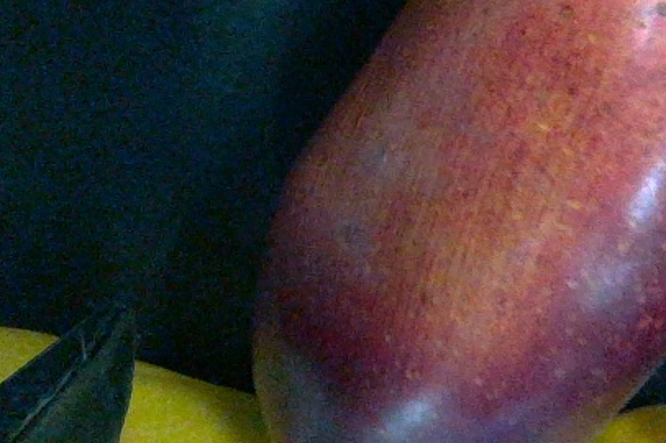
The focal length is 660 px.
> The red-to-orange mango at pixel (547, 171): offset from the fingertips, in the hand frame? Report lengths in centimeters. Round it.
1 centimeter right, 4 centimeters up and 1 centimeter back
